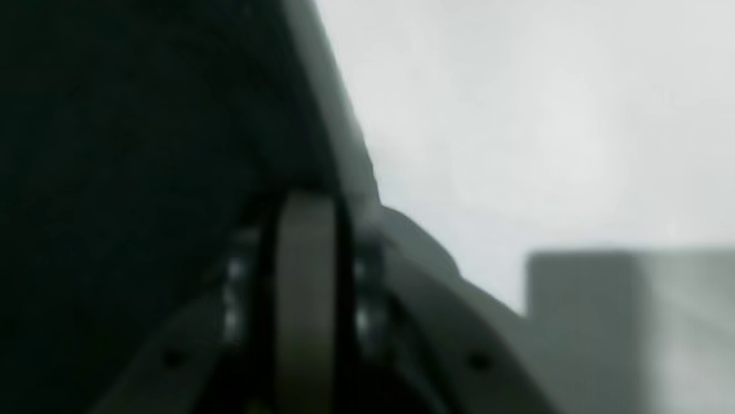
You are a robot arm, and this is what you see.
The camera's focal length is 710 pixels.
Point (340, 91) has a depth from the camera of 0.127 m.
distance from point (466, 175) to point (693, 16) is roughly 0.040 m
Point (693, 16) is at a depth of 0.113 m.
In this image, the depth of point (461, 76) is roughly 0.125 m.
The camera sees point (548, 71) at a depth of 0.120 m.
